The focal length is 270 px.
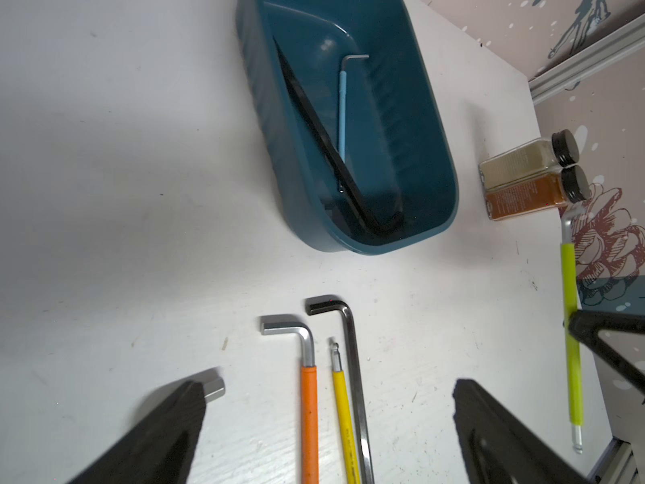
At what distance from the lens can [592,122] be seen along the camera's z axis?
56.3 centimetres

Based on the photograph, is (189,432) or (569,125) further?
(569,125)

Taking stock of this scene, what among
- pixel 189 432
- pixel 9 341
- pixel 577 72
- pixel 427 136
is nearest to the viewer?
pixel 189 432

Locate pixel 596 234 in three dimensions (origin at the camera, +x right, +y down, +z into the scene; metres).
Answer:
(0.586, -0.015, 0.559)

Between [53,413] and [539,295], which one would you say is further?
[539,295]

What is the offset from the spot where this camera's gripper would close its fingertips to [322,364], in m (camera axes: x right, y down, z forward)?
(-0.003, 0.043, 0.123)

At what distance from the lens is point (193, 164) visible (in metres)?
0.195

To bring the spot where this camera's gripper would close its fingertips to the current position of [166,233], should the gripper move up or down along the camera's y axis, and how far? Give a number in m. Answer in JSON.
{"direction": "up", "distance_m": 0.054}

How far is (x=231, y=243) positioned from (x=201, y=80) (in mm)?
120

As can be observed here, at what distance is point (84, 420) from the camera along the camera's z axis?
0.146m

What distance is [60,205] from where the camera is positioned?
15.6 cm

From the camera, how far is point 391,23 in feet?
0.871

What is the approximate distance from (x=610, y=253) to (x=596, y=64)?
373 millimetres

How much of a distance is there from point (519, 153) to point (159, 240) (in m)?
0.430

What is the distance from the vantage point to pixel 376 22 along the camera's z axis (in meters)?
0.273

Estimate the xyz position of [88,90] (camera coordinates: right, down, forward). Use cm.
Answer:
(-14.5, -8.8, 17.1)

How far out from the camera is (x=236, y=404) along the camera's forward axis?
0.183m

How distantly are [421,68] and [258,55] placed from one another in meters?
0.157

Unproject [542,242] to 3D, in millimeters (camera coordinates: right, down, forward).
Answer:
(403, 0, 484)

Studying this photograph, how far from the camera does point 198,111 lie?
0.669ft

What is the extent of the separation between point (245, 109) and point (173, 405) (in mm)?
206

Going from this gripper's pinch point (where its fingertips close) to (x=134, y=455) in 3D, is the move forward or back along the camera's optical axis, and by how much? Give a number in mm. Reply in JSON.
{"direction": "back", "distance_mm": 31}

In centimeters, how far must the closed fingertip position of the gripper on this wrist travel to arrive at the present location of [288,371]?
11.9

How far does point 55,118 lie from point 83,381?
140 mm

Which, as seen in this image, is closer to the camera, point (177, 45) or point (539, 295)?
point (177, 45)

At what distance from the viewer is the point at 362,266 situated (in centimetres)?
25.8

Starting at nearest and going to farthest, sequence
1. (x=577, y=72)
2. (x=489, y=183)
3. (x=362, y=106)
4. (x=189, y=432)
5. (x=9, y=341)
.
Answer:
(x=189, y=432) < (x=9, y=341) < (x=362, y=106) < (x=489, y=183) < (x=577, y=72)
